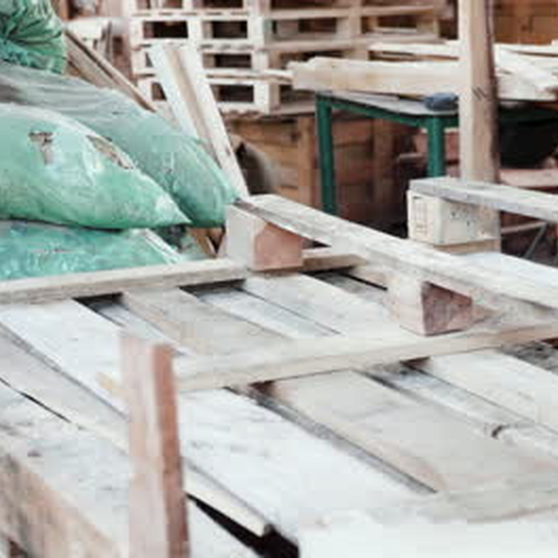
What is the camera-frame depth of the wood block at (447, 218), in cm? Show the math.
Edge pixels: (406, 214), (499, 235)
Real span parallel to the image plane ~ 22.6 cm
Span in pixels = sqrt((499 - 406)**2 + (235 - 214)**2) = 95 px
Focal length ~ 1350 px
Depth = focal length * real span / span in pixels = 1350 * 22.6 / 95 = 321.2 cm
